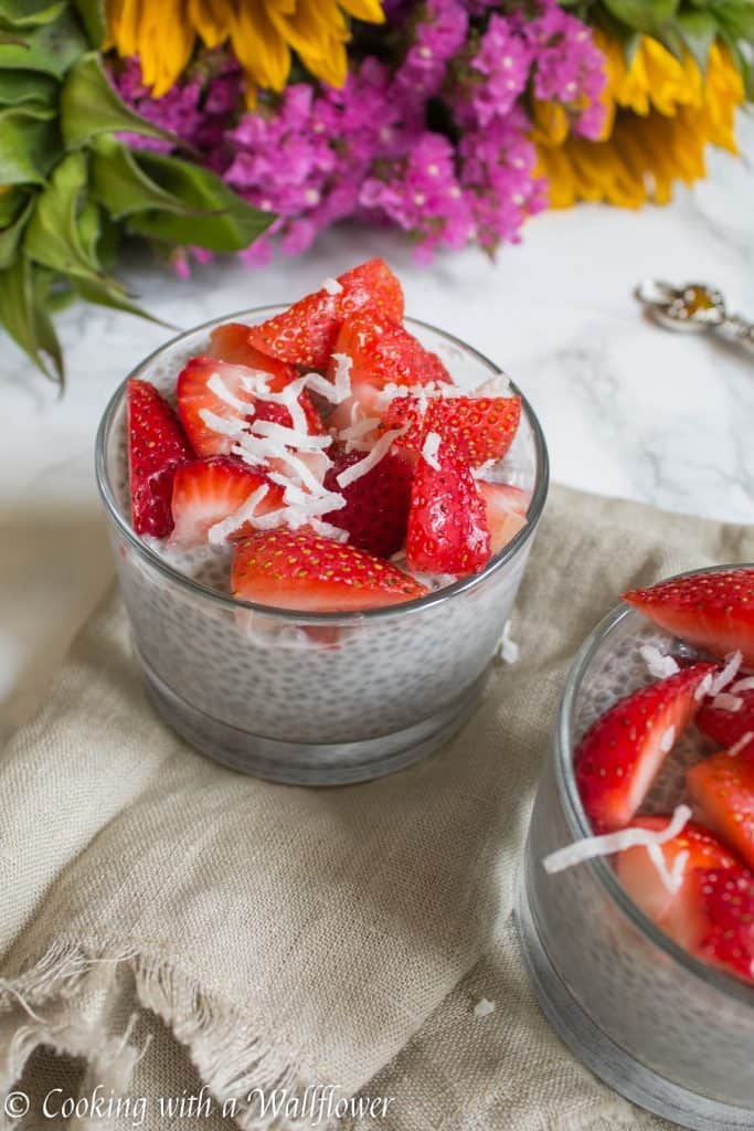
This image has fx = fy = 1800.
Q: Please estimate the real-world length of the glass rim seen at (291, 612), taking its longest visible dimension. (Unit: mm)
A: About 83mm.
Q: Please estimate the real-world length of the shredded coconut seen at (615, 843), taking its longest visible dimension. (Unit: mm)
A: About 25mm.
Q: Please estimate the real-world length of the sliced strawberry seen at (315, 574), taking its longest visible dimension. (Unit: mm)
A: About 35mm.
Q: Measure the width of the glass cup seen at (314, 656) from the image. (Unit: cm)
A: About 9.3cm.
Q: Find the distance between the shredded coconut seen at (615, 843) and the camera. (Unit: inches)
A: About 11.7in.
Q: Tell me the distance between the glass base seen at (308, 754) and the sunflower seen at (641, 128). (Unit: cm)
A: About 23.8cm.
